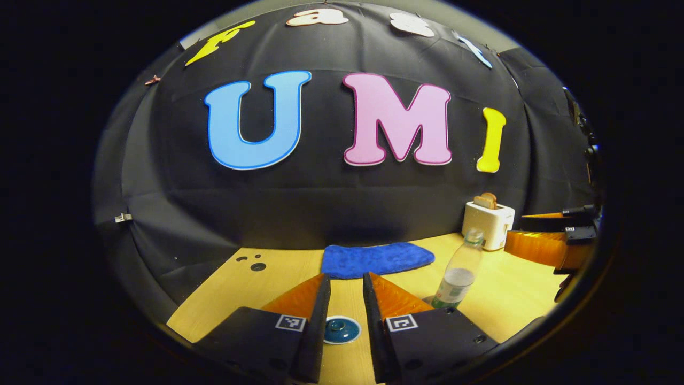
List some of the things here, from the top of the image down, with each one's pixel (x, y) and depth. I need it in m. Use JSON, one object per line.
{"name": "pink letter M", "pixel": [377, 102], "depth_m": 0.381}
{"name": "blue letter U", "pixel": [227, 145], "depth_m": 0.372}
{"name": "blue cloth", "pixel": [341, 262], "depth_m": 0.485}
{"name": "clear plastic bottle", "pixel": [460, 272], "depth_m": 0.179}

